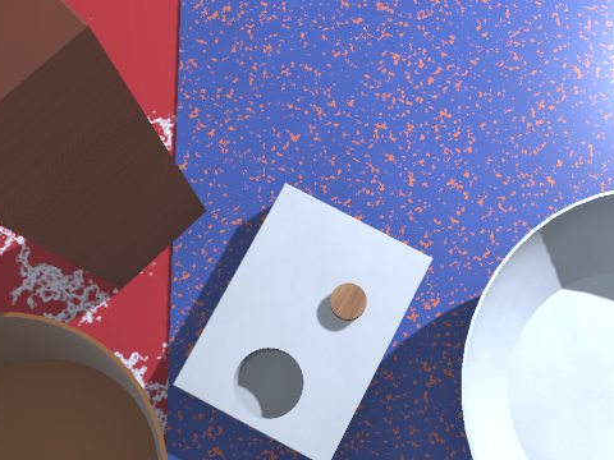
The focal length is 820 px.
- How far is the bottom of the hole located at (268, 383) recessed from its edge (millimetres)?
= 23
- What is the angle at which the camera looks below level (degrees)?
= 78
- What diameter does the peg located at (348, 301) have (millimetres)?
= 19
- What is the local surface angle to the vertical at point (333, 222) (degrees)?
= 90
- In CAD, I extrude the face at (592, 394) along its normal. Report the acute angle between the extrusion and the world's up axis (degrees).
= 0
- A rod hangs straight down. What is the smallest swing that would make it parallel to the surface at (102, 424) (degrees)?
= 90
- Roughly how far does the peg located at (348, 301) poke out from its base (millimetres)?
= 7
